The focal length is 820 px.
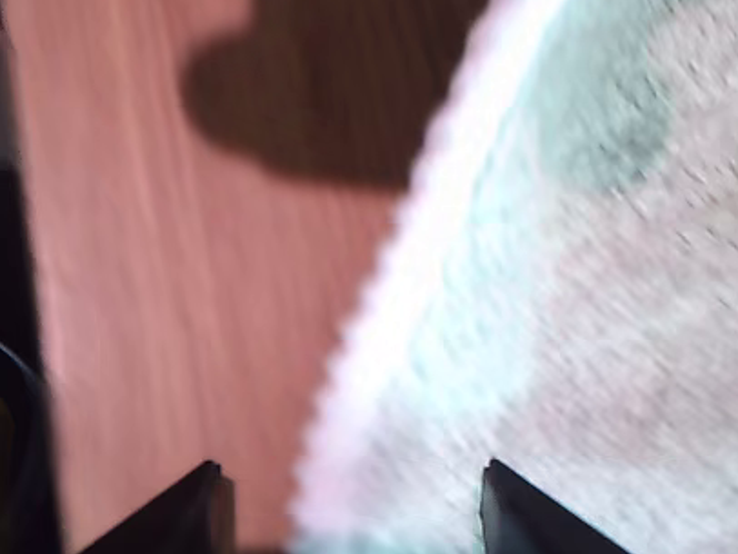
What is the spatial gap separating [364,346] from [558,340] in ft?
0.125

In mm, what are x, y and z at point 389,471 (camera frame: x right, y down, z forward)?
(4, 35, 146)

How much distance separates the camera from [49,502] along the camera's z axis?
0.457 ft

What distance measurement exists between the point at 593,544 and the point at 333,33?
4.34 inches

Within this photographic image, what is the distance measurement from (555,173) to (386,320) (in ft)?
0.152

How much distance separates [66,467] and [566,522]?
0.082 meters

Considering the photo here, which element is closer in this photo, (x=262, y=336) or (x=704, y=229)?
(x=262, y=336)

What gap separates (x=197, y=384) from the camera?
0.475ft

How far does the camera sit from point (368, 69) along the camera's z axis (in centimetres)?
16.6

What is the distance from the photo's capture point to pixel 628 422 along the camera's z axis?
0.520 ft

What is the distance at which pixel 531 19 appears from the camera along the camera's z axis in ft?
0.570

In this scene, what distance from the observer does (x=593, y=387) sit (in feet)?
0.520

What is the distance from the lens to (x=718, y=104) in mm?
179

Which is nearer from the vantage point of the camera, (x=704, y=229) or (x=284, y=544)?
(x=284, y=544)

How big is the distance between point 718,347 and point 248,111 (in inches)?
4.07

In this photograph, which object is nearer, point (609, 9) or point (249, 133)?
point (249, 133)

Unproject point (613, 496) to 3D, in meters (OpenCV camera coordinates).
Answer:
(0.046, 0.041, 0.155)

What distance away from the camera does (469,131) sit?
16.5 centimetres

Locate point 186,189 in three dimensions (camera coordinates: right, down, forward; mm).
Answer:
(-34, -16, 153)

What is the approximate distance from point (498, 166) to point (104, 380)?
0.280 feet

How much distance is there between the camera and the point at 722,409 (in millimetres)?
163
